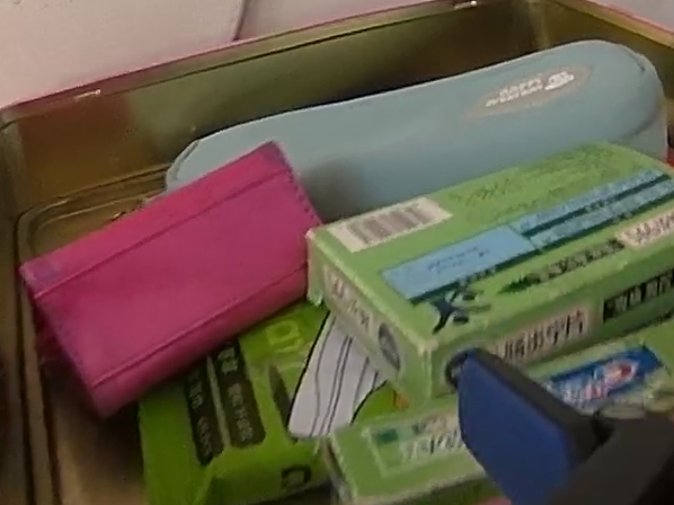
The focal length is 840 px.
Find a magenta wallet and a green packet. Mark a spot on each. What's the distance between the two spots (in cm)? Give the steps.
Magenta wallet: at (173, 277), depth ≈ 24.9 cm
Green packet: at (228, 436), depth ≈ 22.3 cm
Gap across the image ≈ 4.4 cm
Depth gap = 24.9 - 22.3 = 2.6 cm
Total distance = √(gap across the image² + depth gap²) = √(4.4² + 2.6²) = 5.1 cm
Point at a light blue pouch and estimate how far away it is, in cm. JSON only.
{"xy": [419, 131], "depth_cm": 31.4}
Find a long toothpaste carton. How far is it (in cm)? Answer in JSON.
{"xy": [612, 379], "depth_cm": 18.6}
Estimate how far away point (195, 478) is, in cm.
21.4
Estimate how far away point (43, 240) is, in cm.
37.7
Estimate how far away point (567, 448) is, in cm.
9.6
